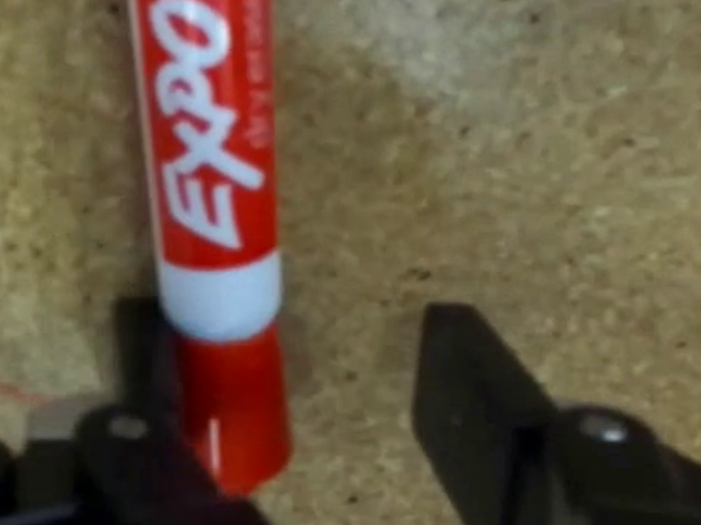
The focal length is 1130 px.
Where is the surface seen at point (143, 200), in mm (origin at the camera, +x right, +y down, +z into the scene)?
(-30, -9, 164)

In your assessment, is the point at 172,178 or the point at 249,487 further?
the point at 249,487

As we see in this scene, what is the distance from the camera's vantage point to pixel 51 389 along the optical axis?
0.173m

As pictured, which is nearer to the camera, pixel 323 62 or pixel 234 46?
pixel 234 46

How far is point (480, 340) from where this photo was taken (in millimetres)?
161

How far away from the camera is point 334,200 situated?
0.175m

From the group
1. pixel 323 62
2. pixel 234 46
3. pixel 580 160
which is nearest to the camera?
pixel 234 46

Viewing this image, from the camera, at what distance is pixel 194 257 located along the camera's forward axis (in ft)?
0.497

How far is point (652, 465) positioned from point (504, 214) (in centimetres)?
6.5

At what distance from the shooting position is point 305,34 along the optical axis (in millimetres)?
161

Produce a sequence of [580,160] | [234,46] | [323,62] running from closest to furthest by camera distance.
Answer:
[234,46]
[323,62]
[580,160]

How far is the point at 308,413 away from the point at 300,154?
0.047m

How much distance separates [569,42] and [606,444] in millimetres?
68

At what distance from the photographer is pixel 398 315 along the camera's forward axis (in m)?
0.188

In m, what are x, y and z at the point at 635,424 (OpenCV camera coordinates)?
(0.031, 0.018, 0.138)

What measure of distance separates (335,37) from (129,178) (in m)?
0.036

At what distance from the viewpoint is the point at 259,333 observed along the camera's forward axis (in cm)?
16.1

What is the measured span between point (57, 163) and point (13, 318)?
0.026 meters

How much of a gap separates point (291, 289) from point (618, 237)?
54 millimetres

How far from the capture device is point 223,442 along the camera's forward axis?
0.165 m

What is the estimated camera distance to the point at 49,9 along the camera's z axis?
0.482 feet

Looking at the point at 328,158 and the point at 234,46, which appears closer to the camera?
the point at 234,46

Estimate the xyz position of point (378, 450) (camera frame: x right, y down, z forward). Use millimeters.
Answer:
(4, 32, 200)
